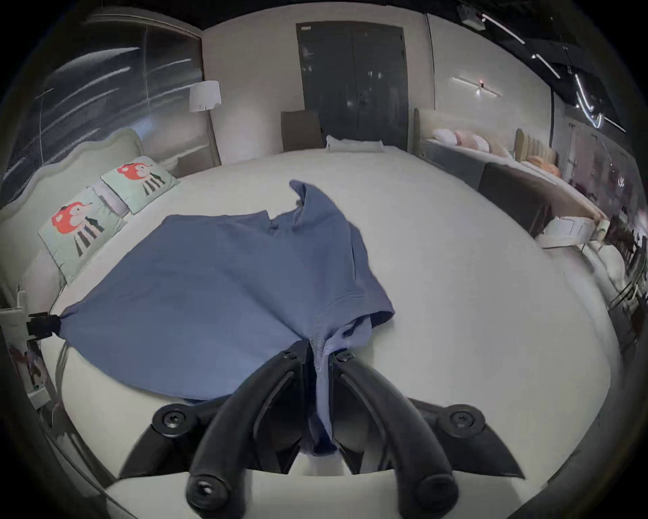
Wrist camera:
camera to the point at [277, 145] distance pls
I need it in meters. Somewhere near 2.303 meters.
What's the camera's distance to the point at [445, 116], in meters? I'd estimate 1.837 meters.
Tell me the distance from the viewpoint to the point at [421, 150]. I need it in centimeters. 220.7 centimeters or so.
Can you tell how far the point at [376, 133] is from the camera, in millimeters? I'd say 2294 millimeters.
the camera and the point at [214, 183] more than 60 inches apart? no
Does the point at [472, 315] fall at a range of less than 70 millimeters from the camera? no
